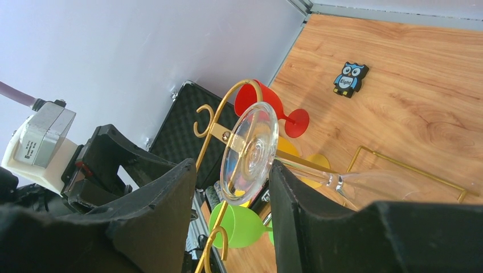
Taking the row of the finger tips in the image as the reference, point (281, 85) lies above it.
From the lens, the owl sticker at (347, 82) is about 0.501 m away.
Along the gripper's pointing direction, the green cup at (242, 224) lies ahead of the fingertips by 0.076 m.
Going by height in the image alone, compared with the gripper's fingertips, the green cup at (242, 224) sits lower.
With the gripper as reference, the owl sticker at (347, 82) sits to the right.
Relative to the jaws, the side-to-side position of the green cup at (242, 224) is 0.012 m to the right.
